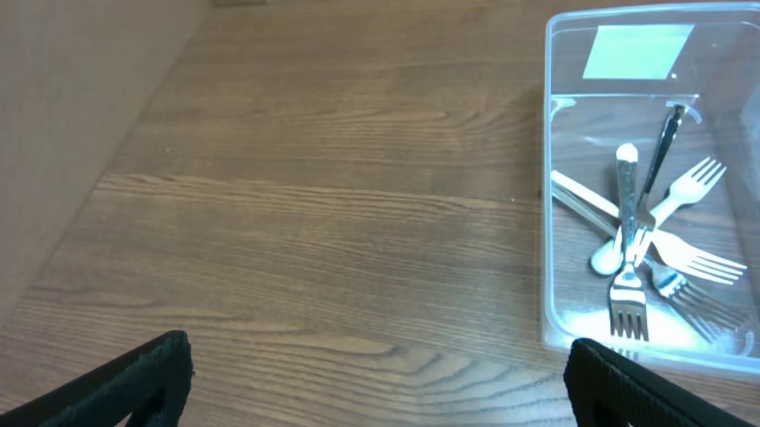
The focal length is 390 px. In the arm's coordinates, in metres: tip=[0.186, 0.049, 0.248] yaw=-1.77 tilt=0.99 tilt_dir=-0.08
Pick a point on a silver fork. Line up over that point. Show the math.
Silver fork: pixel (626, 292)
Where the gripper would land: (436, 412)
Error right in the image ~ 0.169 m
Error up in the image ~ 0.091 m
Image right, in the arm's axes = (cos(yaw), sin(yaw)) = (cos(-1.77), sin(-1.77)) = (-0.198, -0.980)
Image up, in the arm's axes = (-sin(yaw), cos(yaw)) = (0.980, -0.198)
Move = error right * image right + error up * image up = 0.169 * (-0.198, -0.980) + 0.091 * (0.980, -0.198) = (0.056, -0.184) m
New position = tip + move = (0.186, 0.049) + (0.056, -0.184) = (0.242, -0.135) m
Distance to move = sqrt(0.056**2 + (-0.184)**2) = 0.192 m
Lined up before moving (within 0.02 m)? 0.192 >= 0.02, so no
